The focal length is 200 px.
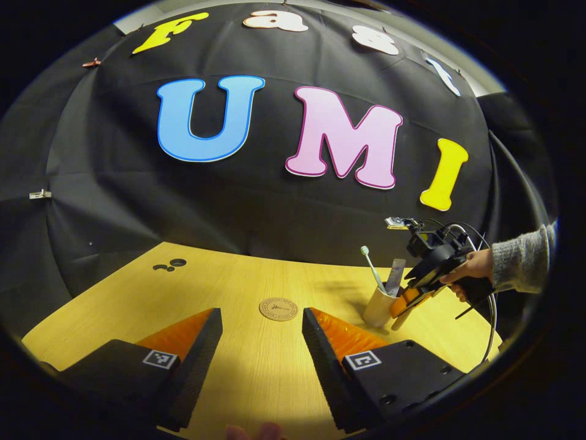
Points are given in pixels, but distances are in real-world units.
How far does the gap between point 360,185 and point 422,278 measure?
1.234 ft

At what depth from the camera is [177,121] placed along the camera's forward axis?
42.5cm

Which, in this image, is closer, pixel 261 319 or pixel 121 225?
pixel 261 319

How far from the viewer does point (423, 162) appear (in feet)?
1.859

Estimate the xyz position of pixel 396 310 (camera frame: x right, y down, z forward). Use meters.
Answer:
(0.226, 0.209, 0.329)

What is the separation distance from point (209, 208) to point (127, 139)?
399 mm

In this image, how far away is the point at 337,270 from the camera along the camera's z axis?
2.212 feet

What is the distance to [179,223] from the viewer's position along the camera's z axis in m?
0.586

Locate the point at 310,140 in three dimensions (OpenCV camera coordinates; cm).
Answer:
(5.5, -25.1, 50.6)

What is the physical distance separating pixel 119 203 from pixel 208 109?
0.464 meters

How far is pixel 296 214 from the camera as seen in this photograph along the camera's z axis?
1.974 feet

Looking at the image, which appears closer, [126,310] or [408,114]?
[126,310]

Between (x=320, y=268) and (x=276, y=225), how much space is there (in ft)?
0.780

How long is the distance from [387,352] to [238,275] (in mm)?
521

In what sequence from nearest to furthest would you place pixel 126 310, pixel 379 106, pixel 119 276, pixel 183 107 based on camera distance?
pixel 126 310 < pixel 119 276 < pixel 183 107 < pixel 379 106

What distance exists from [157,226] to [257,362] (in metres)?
0.597

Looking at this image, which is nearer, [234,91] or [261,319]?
[261,319]

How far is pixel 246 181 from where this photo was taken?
1.772ft

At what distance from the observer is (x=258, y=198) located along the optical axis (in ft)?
1.870

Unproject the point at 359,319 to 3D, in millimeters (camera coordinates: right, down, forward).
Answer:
(173, 271, 406)

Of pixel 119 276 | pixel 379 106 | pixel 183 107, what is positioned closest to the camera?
pixel 119 276

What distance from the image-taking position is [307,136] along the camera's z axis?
1.646 feet

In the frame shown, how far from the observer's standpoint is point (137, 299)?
0.299 meters
